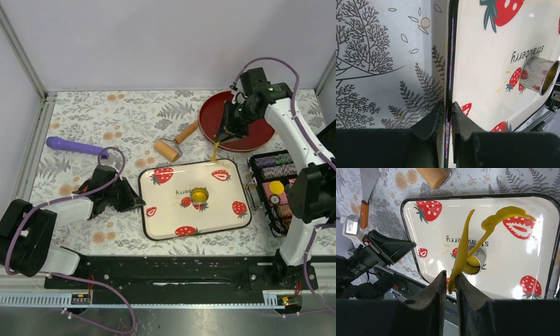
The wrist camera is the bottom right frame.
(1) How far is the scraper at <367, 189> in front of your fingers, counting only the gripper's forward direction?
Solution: 13.5 inches
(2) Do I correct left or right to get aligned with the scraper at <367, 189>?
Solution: left
